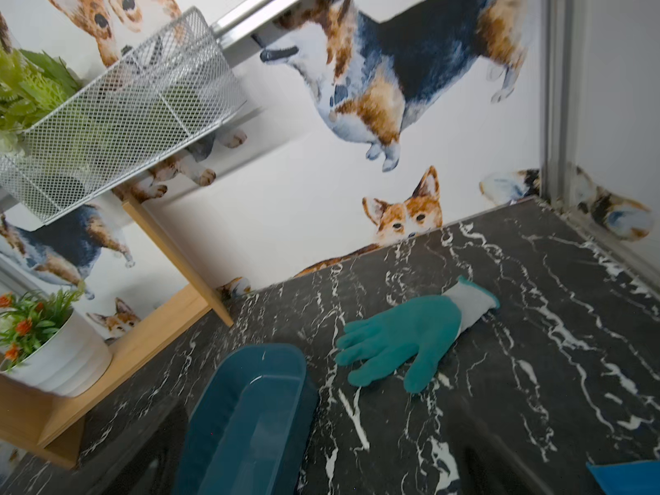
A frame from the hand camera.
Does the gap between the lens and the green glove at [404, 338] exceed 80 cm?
No
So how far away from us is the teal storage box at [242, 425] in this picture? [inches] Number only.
16.0
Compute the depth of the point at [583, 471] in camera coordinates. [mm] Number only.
244
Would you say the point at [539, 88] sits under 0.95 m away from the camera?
Yes
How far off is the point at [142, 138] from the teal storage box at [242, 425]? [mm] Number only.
418
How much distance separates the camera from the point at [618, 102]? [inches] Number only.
14.3
